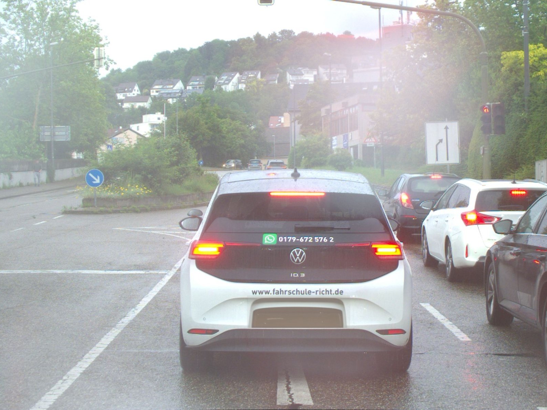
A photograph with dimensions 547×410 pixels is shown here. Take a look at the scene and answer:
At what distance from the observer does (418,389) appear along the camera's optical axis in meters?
8.30

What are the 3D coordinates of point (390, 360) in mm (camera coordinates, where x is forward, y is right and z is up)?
(8440, 842, -1118)

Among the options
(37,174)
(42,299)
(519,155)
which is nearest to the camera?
(42,299)

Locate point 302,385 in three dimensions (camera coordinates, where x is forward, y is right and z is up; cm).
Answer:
(839, 21, -128)

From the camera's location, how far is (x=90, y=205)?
4043cm

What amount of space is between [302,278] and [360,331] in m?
0.56

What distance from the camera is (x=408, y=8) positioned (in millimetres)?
31880

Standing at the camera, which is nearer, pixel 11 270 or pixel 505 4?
pixel 11 270

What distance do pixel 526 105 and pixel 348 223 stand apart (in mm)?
28038

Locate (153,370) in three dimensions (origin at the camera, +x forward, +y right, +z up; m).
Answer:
(9.09, -0.93, -1.28)

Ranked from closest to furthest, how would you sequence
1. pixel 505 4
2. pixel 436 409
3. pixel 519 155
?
pixel 436 409 → pixel 519 155 → pixel 505 4

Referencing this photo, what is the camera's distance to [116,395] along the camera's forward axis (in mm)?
8244

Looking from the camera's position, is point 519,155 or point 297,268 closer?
point 297,268

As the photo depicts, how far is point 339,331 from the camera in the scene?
828 cm

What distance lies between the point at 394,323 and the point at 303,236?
2.94 feet

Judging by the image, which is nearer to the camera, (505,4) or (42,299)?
(42,299)

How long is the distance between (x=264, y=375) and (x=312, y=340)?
42 cm

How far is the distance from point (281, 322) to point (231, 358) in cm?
43

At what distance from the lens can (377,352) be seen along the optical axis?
8.29 m

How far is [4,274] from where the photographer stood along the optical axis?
17175mm

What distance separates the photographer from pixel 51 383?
28.2 feet

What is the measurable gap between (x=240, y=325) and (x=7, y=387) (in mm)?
1723

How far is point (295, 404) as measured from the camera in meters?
8.09
